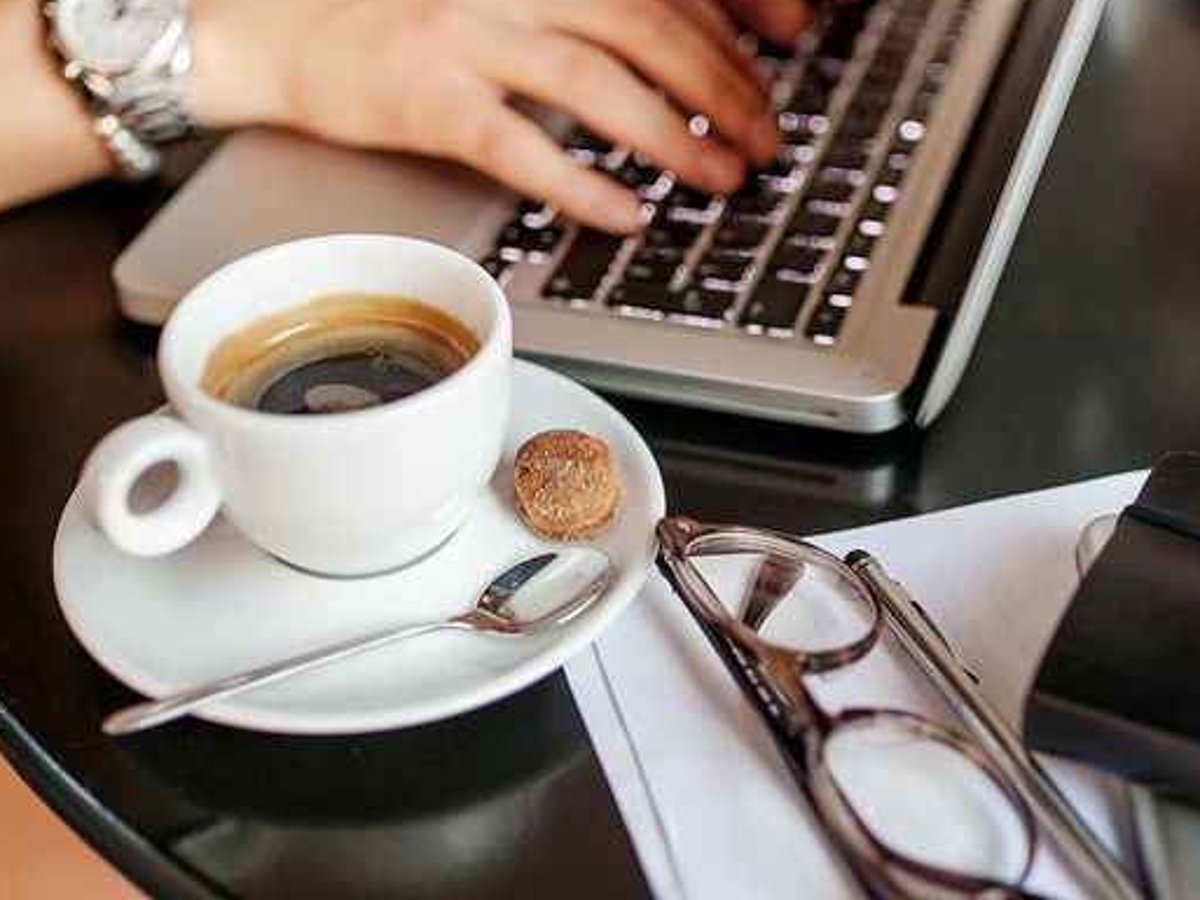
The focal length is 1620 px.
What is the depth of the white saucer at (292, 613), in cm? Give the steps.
Edge pixels: (68, 629), (661, 475)
Actual size across the view ~ 19.0 cm
Size in the image = sqrt((661 - 68)**2 + (629 - 475)**2) = 613 px
Distance = focal length * actual size / size in the image = 1620 * 19.0 / 613 = 50.2 cm
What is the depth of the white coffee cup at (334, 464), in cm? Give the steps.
Edge pixels: (86, 461), (500, 461)
Actual size across the view ~ 12.5 cm
Size in the image = 500 - 86 = 414 px
Distance = focal length * actual size / size in the image = 1620 * 12.5 / 414 = 48.9 cm
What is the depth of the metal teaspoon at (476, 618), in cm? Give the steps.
Edge pixels: (116, 737), (605, 557)
Actual size across the view ~ 16.1 cm
Size in the image = sqrt((605 - 116)**2 + (737 - 557)**2) = 521 px
Distance = focal length * actual size / size in the image = 1620 * 16.1 / 521 = 50.1 cm
